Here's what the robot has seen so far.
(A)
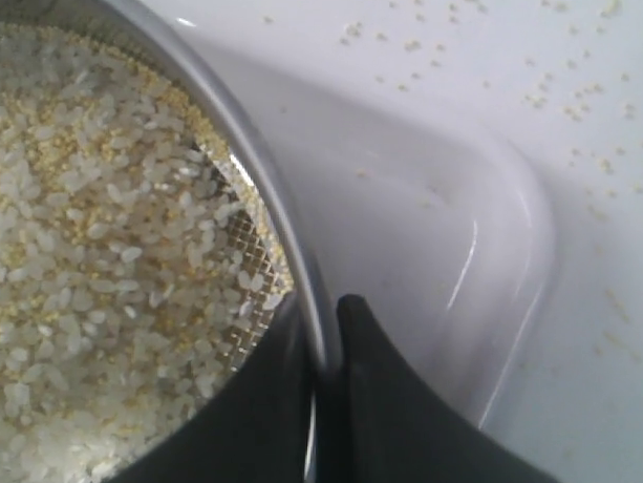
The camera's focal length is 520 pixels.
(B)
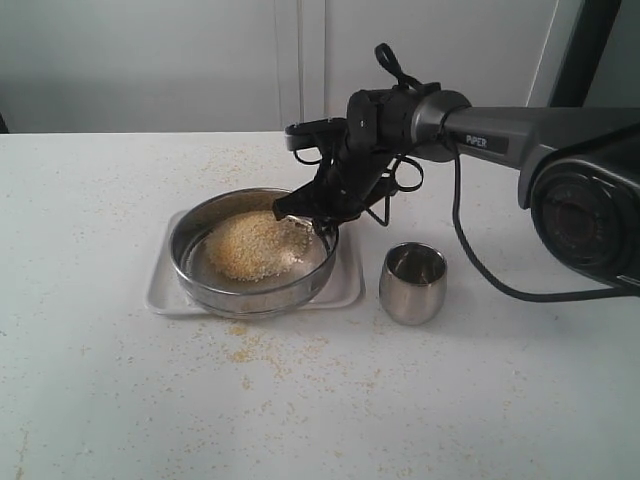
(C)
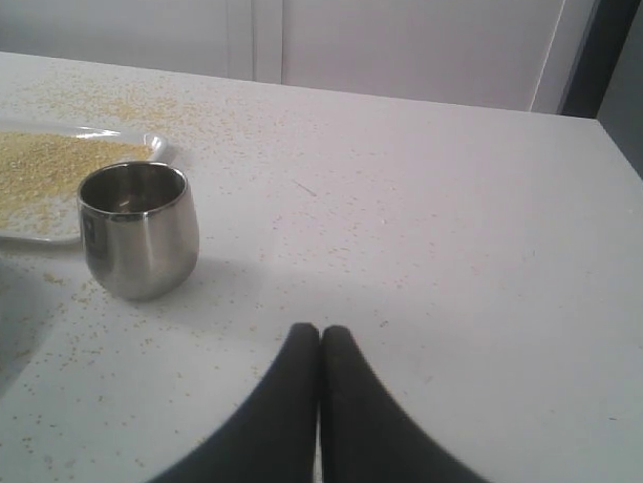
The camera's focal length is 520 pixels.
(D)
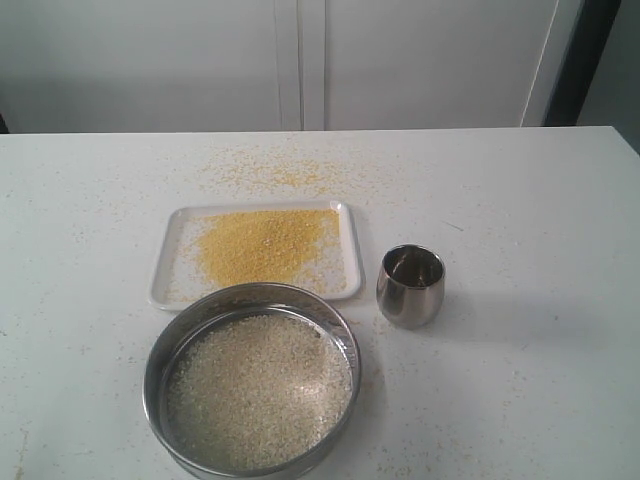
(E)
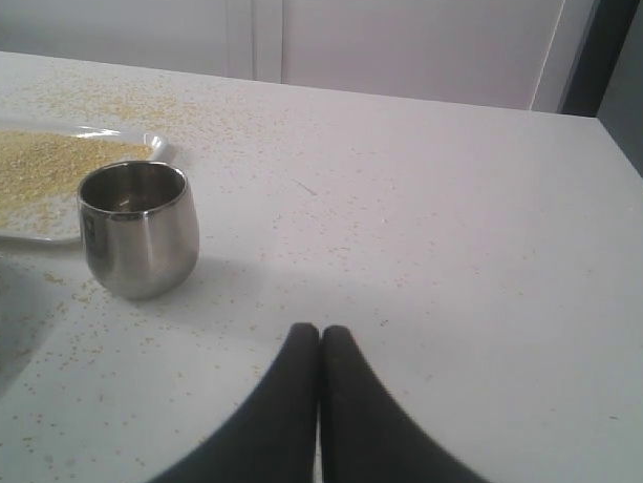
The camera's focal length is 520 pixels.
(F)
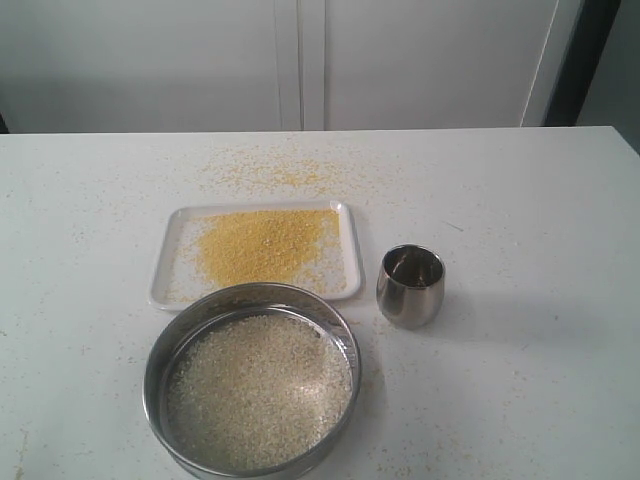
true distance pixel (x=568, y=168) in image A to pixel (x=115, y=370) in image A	5 inches
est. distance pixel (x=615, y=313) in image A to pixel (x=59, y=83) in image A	6 inches
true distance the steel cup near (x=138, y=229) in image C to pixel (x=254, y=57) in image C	32 inches
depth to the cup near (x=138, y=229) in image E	13 inches
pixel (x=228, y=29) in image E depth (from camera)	40 inches
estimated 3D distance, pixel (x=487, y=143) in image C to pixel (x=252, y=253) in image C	13 inches
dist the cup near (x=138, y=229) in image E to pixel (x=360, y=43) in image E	31 inches
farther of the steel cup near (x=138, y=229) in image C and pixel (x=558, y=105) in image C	pixel (x=558, y=105) in image C
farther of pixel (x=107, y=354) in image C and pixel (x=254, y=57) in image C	pixel (x=254, y=57) in image C
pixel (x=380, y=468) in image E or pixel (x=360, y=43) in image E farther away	pixel (x=360, y=43) in image E
